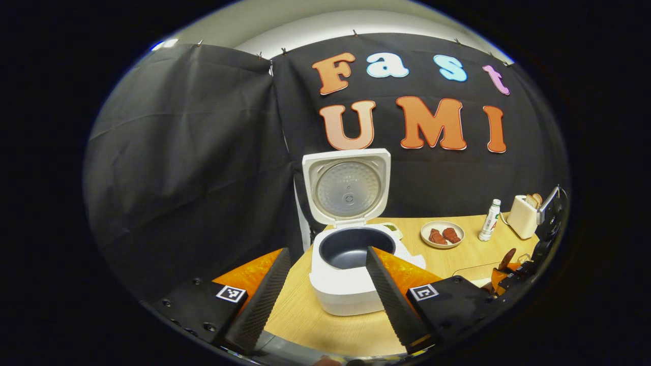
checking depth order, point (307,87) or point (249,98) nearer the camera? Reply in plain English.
Point (249,98), by the look of it.
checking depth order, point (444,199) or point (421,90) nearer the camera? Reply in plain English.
Point (421,90), by the look of it.
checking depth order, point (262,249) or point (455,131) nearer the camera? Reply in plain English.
Point (455,131), by the look of it.
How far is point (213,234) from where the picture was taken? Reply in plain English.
Maybe 567mm.
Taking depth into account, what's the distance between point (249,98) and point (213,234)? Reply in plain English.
About 856mm.
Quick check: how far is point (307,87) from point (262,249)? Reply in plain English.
Roughly 1193mm in a straight line.
